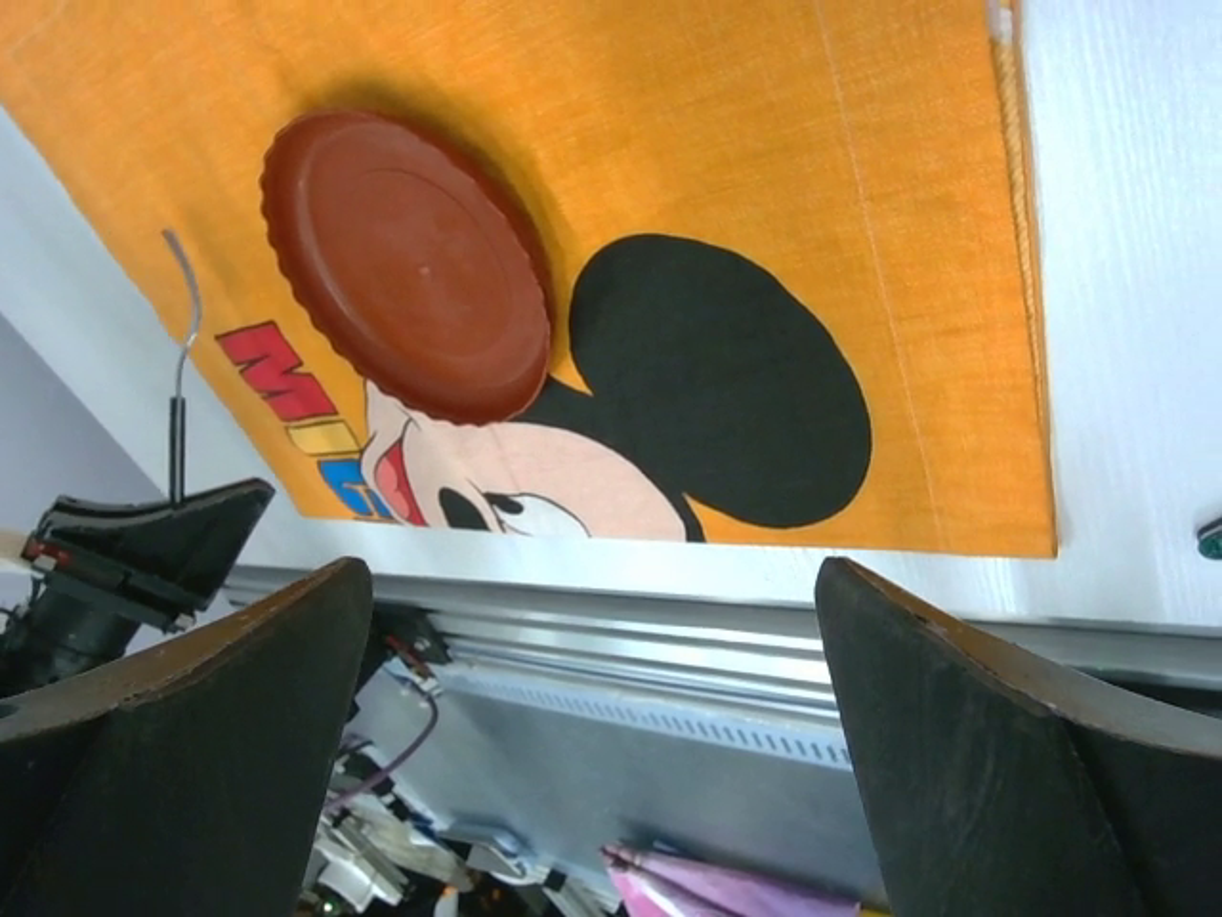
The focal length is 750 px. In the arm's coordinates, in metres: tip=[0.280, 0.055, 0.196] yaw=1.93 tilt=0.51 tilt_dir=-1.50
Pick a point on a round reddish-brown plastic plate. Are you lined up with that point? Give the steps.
Round reddish-brown plastic plate: at (409, 256)
Spot straight below the gripper: (834, 224)
Error right in the image ≈ -0.208 m
Error up in the image ≈ -0.064 m
Image right, in the arm's axes = (cos(yaw), sin(yaw)) = (cos(1.93), sin(1.93)) = (-0.352, 0.936)
Image up, in the arm's axes = (-sin(yaw), cos(yaw)) = (-0.936, -0.352)
Move = error right · image right + error up · image up = -0.208 · (-0.352, 0.936) + (-0.064) · (-0.936, -0.352) = (0.133, -0.172) m
New position = tip + move = (0.280, 0.055) + (0.133, -0.172) = (0.413, -0.117) m
Distance to move = √(0.133² + (-0.172)²) = 0.217 m
Lined up (within 0.02 m)? 0.217 ≥ 0.02, so no
